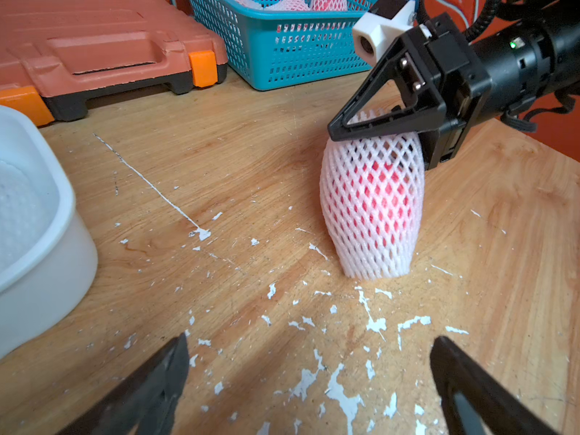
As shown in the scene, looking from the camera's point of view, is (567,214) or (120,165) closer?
(120,165)

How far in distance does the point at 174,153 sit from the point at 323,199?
17.3 centimetres

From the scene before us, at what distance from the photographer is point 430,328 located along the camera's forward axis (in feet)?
0.61

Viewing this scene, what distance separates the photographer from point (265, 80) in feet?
1.16

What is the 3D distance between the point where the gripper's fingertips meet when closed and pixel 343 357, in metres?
0.09

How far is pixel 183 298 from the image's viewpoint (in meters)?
0.18

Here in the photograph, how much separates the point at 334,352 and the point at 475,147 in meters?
0.38

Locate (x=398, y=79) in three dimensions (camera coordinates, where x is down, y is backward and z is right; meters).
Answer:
(-0.097, -0.174, 0.082)

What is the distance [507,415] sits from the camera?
5.7 centimetres

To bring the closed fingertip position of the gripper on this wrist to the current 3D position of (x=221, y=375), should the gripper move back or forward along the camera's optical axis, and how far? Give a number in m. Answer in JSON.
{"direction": "forward", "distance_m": 0.060}

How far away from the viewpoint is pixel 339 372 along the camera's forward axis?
0.16 metres

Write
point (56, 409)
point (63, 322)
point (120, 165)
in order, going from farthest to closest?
point (120, 165), point (63, 322), point (56, 409)

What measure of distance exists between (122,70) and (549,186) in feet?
1.87

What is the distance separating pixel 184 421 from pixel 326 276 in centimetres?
12.2

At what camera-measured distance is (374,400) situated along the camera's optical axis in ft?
0.51

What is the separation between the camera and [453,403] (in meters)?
0.08

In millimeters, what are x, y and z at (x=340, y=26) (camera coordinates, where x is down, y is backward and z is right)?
(-265, -348, 76)

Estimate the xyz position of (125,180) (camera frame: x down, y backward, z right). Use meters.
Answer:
(-0.033, -0.241, -0.151)

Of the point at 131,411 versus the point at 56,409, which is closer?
the point at 131,411

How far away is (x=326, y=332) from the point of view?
0.579 ft

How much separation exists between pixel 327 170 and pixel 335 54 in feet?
0.96

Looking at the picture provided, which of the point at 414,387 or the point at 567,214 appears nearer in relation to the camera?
the point at 414,387

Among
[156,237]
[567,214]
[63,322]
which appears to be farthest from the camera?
[567,214]

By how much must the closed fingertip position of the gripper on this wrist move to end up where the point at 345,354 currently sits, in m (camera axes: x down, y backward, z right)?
(0.041, -0.073, 0.030)

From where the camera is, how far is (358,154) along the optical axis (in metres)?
0.17

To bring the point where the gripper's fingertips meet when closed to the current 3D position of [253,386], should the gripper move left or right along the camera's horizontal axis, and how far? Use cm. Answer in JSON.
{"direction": "left", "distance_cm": 3.0}

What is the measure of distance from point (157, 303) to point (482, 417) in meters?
0.18
